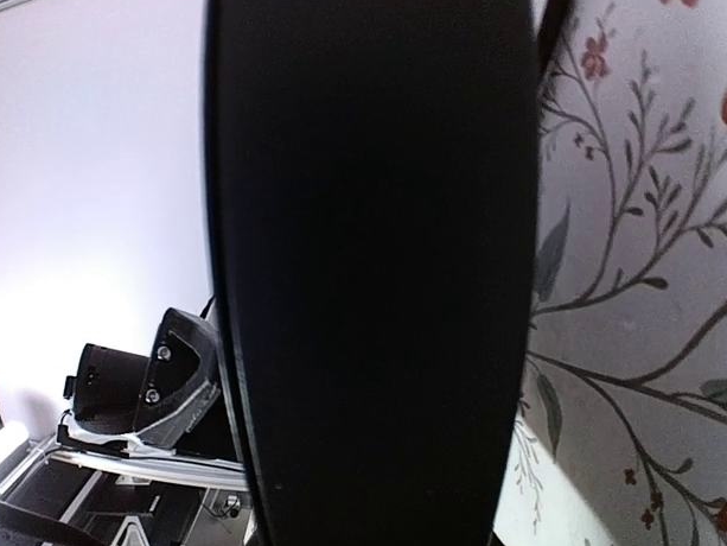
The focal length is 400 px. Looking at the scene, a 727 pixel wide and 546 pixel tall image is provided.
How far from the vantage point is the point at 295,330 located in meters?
0.05

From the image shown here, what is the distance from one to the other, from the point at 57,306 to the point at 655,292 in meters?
0.90

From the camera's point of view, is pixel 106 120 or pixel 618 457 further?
pixel 106 120

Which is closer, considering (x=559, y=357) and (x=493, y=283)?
(x=493, y=283)

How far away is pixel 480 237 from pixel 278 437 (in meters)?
0.04

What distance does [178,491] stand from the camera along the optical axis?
0.82m

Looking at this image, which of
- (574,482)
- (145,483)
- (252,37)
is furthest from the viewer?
(145,483)

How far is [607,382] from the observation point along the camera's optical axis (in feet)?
0.26

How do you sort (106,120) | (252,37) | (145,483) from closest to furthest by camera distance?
1. (252,37)
2. (106,120)
3. (145,483)

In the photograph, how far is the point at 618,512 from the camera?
0.218 ft

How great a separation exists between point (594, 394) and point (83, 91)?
2.764 feet

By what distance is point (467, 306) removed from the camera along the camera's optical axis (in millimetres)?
49

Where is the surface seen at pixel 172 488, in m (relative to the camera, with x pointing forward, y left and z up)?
(0.811, 0.464, -0.521)

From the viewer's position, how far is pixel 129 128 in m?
0.60

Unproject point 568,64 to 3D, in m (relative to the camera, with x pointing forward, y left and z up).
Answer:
(0.092, -0.057, 0.058)

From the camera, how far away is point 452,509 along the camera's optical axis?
0.181ft

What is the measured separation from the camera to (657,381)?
63 mm

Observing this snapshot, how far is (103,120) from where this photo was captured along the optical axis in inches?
23.32

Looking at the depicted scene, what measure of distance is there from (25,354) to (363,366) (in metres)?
0.99

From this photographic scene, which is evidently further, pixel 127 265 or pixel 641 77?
pixel 127 265

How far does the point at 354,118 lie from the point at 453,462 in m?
0.05

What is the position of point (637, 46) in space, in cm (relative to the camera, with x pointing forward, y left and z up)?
(6.3, -5.8, 4.8)

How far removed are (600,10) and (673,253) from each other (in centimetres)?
6.2
